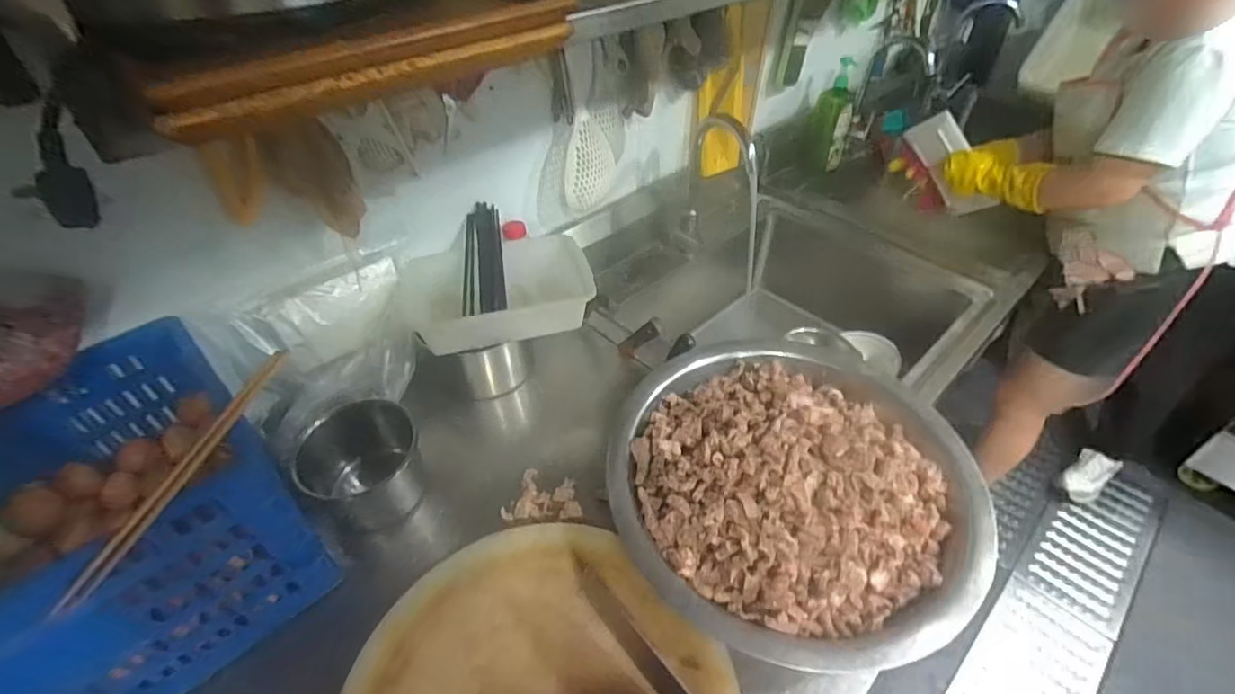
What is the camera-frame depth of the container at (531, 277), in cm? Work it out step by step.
Edge pixels: (400, 312), (592, 274)
Physical span across the line of sight ≈ 31.9 cm
Apparent span = √((592 − 400)² + (312 − 274)²) = 196 px
Focal length ≈ 550 px
Depth = focal length × physical span ÷ apparent span = 550 × 31.9 ÷ 196 = 89.5 cm
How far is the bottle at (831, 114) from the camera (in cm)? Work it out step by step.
Edge pixels: (847, 56), (819, 171)
Physical span across the line of sight ≈ 31.1 cm
Apparent span = √((847 − 819)² + (171 − 56)²) = 118 px
Depth = focal length × physical span ÷ apparent span = 550 × 31.1 ÷ 118 = 145.0 cm
